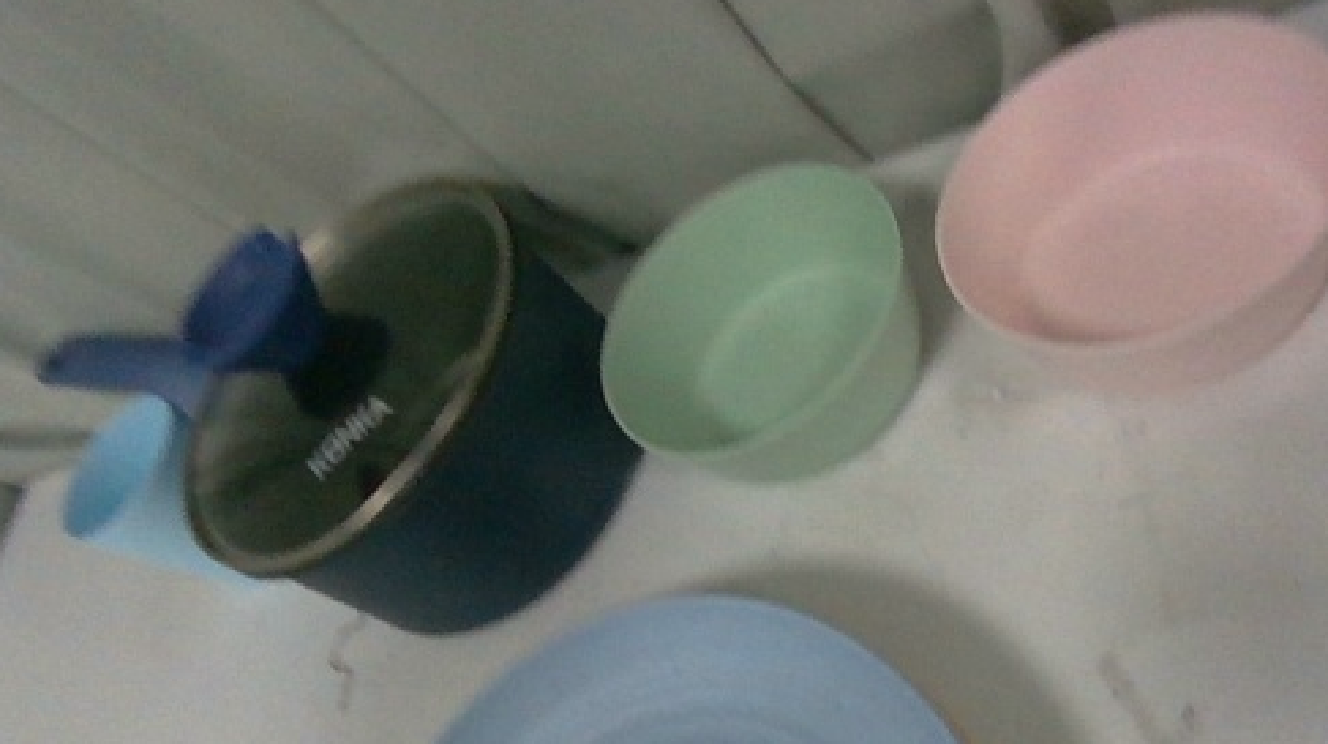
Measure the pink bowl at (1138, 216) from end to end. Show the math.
Real size: about 12.1 cm
Edge pixels: (1043, 360), (1281, 24)
Apparent size = sqrt((1281 - 1043)^2 + (360 - 24)^2) = 412 px
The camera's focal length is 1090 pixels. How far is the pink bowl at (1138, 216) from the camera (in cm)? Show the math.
Distance from the camera = focal length * real size / apparent size = 1090 * 12.1 / 412 = 32.0 cm
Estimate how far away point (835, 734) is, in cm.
31.2
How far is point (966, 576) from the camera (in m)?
0.334
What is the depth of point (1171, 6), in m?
0.346
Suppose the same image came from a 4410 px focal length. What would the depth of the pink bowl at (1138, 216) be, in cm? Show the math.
Distance from the camera = focal length * real size / apparent size = 4410 * 12.1 / 412 = 129.5 cm
